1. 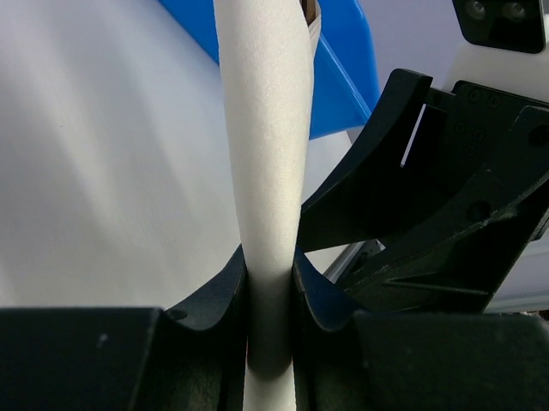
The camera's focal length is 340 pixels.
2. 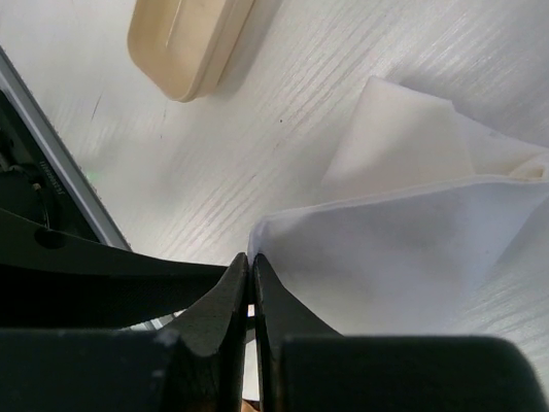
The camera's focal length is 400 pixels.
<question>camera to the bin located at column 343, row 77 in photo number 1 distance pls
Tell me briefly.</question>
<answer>Around 35.7 centimetres.</answer>
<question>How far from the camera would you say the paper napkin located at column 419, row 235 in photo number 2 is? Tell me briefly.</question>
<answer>Somewhere near 12.3 centimetres.</answer>
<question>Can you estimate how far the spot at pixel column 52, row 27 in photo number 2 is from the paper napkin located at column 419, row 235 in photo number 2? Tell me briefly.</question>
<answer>approx 26.7 centimetres</answer>
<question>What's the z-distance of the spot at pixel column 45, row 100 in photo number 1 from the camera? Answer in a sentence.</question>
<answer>It's about 21.8 centimetres away.</answer>
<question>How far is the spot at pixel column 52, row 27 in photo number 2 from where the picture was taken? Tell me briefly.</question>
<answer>26.0 centimetres, roughly.</answer>
